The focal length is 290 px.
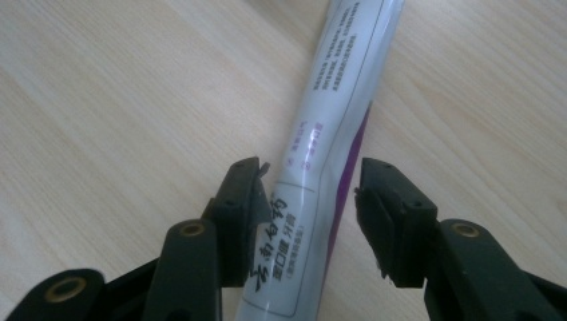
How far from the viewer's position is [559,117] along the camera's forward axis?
0.556 ft

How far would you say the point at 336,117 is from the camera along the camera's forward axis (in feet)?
0.40

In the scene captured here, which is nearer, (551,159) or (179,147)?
(179,147)

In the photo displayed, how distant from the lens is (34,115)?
139mm

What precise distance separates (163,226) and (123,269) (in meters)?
0.02

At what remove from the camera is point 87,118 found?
141mm

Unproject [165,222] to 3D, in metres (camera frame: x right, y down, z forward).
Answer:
(-0.054, 0.029, 0.134)

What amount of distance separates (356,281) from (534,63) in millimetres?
171

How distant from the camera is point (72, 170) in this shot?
13.5cm

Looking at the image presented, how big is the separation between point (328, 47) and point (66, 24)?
5.37 inches

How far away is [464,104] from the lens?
165mm

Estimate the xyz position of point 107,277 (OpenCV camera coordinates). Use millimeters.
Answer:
(-77, 51, 126)

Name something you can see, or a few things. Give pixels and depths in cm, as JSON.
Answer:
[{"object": "toothpaste tube", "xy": [334, 134], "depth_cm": 12.0}]

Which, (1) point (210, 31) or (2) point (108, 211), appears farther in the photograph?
(1) point (210, 31)

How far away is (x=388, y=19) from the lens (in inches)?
5.33

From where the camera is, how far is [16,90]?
140mm
